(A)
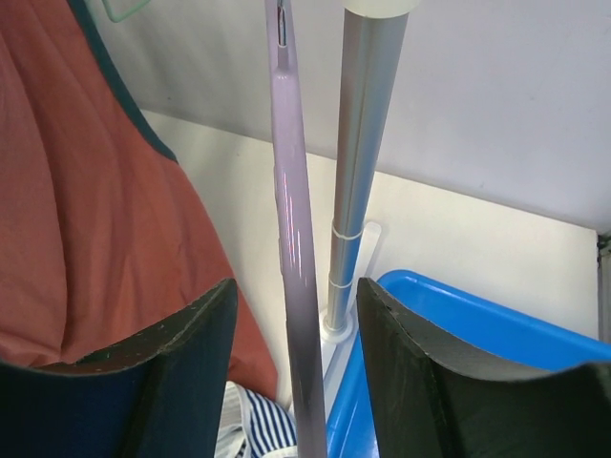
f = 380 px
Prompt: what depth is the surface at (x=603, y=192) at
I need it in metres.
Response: 0.586 m.

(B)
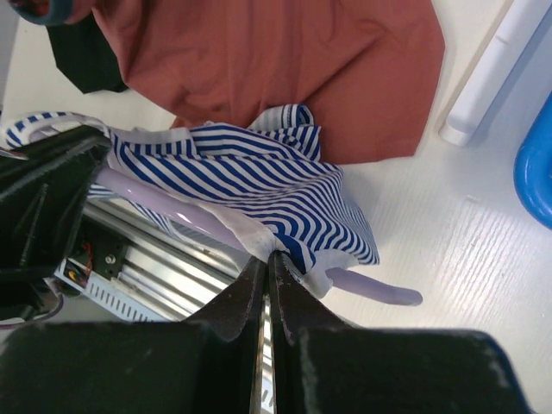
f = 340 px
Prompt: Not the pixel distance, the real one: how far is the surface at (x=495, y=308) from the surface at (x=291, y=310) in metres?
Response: 0.344 m.

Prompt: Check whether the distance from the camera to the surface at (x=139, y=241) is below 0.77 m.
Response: Yes.

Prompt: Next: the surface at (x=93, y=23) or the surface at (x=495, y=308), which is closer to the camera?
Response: The surface at (x=495, y=308).

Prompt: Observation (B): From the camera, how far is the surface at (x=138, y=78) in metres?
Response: 0.365 m.

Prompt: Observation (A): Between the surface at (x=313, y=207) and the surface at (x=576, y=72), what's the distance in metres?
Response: 0.408 m.

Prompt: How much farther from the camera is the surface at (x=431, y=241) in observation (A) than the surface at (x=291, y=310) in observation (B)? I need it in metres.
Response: 0.564 m.

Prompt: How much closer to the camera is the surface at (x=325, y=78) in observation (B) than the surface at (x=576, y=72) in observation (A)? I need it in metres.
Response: 0.069 m.

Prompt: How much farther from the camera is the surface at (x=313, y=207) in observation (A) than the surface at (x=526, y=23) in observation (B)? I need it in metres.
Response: 0.367 m.

